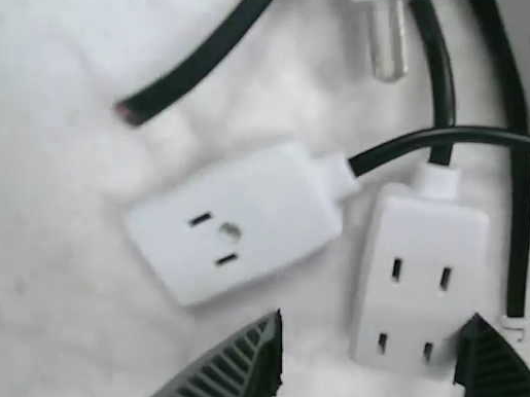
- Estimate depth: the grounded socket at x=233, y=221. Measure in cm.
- about 11.9cm
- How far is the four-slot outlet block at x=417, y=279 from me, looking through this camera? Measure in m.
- about 0.123m
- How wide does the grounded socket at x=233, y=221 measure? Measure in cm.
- about 3.2cm
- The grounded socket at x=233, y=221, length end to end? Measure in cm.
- about 5.9cm
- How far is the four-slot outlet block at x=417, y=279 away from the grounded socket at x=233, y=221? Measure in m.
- about 0.051m
